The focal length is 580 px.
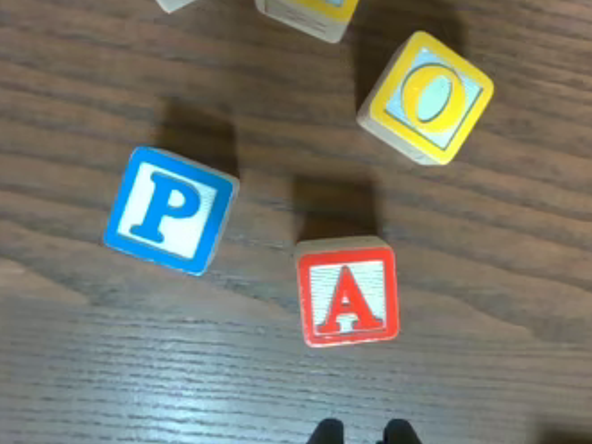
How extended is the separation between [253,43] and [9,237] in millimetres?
102

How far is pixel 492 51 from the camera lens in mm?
200

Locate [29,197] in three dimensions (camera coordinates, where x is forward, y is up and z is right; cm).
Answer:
(20.0, 0.8, -8.6)

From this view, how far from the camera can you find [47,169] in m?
0.200

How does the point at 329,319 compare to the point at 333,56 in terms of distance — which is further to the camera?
the point at 333,56

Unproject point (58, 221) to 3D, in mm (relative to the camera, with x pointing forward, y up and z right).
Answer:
(201, 0, -78)

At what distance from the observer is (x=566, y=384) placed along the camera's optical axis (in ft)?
0.696

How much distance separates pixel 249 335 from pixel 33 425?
0.080 metres

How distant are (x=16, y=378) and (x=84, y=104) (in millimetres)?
95

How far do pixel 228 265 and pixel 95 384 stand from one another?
0.062 metres

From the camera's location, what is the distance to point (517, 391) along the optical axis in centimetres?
21.2

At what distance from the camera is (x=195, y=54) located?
197mm

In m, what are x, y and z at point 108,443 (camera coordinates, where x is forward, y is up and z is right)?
(0.209, -0.078, -0.066)

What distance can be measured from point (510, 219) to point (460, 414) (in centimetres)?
7.6

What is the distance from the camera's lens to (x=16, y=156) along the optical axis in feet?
0.653

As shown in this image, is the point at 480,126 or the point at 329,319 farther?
the point at 480,126

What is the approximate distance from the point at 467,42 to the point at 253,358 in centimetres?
13.4

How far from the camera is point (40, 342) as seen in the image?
0.205m

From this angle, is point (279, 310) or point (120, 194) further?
point (279, 310)

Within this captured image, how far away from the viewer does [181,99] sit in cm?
19.9

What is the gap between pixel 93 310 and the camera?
0.670ft
